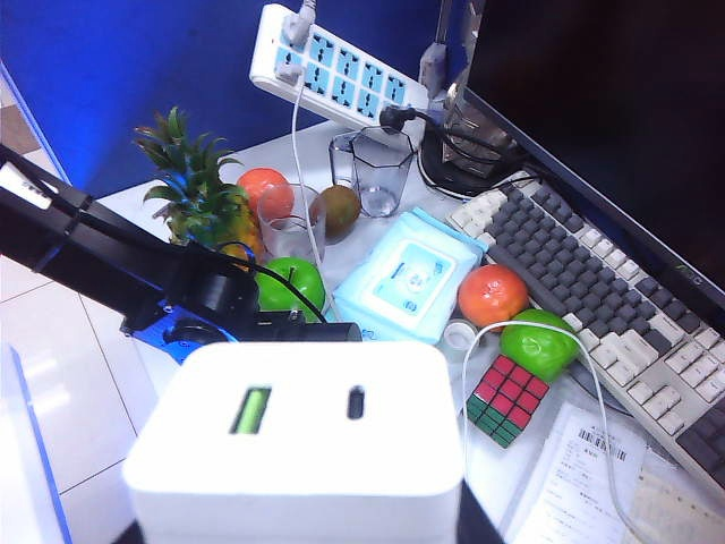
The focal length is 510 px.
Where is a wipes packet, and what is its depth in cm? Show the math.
Pixel: (397, 278)
Opposite edges: (365, 259), (454, 307)
Size in pixels = sqrt((454 - 365)**2 + (307 - 259)**2) = 101 px
Physical size ~ 12.2 cm
Depth = focal length * physical size / size in pixels = 510 * 12.2 / 101 = 61.6 cm
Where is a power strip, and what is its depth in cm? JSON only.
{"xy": [341, 68], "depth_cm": 68.6}
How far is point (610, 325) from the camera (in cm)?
58.4
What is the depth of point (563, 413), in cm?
55.7
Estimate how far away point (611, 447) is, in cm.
53.8
